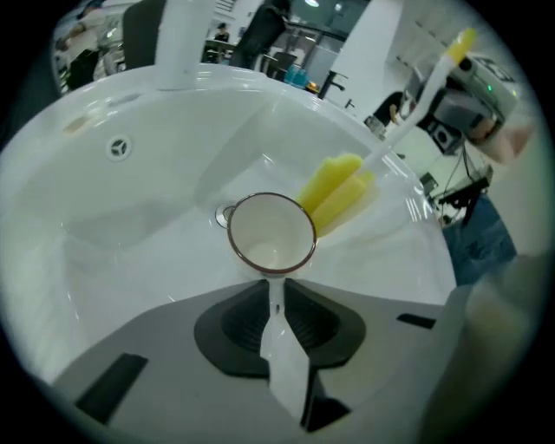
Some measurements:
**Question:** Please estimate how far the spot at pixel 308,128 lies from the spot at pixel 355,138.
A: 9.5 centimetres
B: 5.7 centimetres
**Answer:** A

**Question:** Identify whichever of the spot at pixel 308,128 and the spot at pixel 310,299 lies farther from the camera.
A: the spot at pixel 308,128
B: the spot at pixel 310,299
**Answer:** A

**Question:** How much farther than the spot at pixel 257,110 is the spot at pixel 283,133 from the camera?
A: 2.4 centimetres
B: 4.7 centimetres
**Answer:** B

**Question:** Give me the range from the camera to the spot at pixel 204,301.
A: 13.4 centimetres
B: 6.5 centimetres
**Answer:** B

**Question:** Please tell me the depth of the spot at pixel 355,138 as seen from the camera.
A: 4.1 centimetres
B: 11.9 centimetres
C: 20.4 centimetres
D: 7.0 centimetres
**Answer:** C

